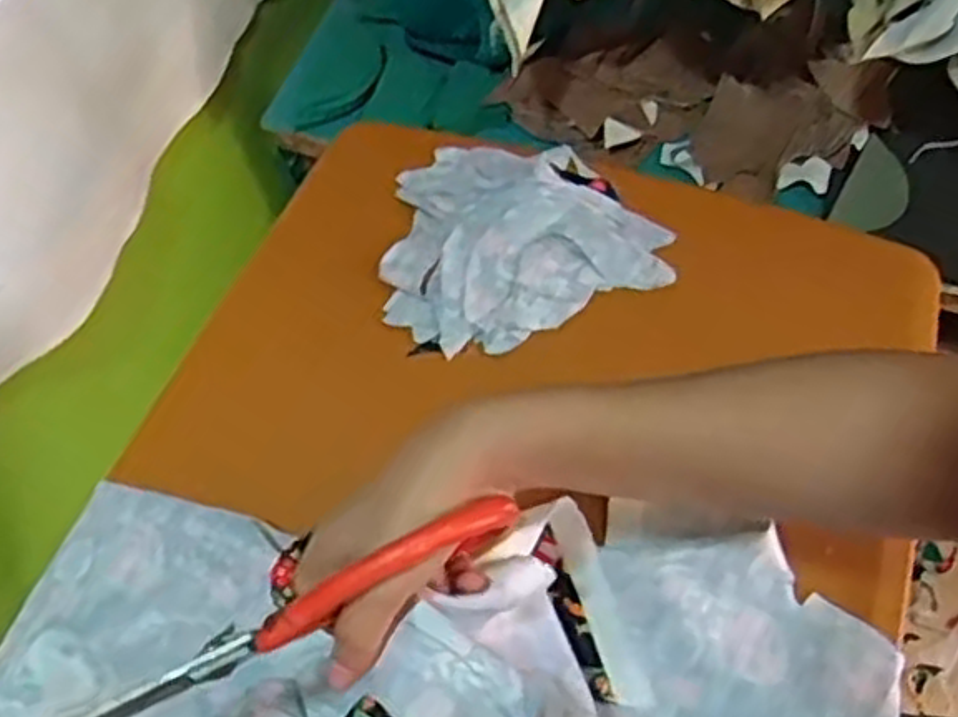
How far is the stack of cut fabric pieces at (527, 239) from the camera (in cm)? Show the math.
Edge pixels: (378, 269), (675, 269)
Real span ≈ 21.3 cm
Apparent span = 675 - 378 = 297 px
Focal length ≈ 1030 px
Distance from the camera = focal length × real span / apparent span = 1030 × 21.3 / 297 = 73.9 cm
